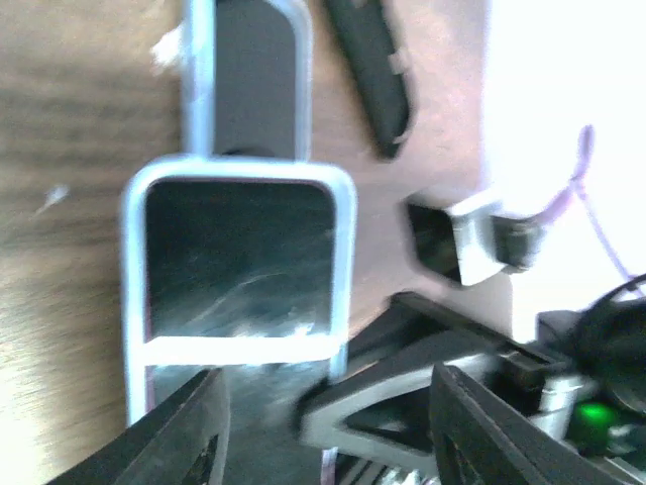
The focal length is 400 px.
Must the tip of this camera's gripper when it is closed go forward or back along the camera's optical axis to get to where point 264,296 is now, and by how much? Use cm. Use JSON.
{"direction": "forward", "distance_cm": 4.4}

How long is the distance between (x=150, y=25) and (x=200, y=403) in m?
0.151

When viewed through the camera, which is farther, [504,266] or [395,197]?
[395,197]

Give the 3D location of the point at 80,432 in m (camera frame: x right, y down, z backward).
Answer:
(-0.092, 0.070, -0.146)

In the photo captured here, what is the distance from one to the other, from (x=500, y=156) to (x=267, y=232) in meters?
0.674

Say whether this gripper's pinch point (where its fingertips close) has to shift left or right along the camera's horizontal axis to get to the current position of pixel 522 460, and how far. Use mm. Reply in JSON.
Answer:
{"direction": "right", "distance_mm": 27}

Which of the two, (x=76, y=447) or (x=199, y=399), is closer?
(x=199, y=399)

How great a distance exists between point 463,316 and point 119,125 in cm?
17.7

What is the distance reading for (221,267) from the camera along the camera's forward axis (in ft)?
0.427

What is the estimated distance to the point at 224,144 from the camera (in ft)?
0.596

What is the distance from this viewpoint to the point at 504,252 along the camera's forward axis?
6.77 inches

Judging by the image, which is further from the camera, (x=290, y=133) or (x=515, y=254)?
(x=290, y=133)

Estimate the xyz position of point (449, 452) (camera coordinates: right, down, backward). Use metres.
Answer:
(0.027, 0.045, -0.086)

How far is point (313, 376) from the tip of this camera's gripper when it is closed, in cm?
6.4

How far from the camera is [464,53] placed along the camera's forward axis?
0.552 m

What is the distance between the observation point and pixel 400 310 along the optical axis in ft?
0.672

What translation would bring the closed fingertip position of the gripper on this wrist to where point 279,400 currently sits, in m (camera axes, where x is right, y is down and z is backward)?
(-0.019, 0.025, -0.056)

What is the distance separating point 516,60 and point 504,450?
767 mm

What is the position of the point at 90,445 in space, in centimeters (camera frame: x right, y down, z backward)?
(-9.1, 7.6, -15.0)

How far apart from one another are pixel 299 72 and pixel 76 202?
143 millimetres

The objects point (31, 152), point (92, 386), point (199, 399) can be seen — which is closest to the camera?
point (199, 399)

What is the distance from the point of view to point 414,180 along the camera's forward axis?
0.420 metres

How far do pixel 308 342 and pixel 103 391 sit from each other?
82 millimetres

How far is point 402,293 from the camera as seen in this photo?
0.226 metres

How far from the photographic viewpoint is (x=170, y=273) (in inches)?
4.84

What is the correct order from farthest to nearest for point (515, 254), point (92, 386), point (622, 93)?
1. point (622, 93)
2. point (515, 254)
3. point (92, 386)

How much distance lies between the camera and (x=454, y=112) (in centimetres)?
53.0
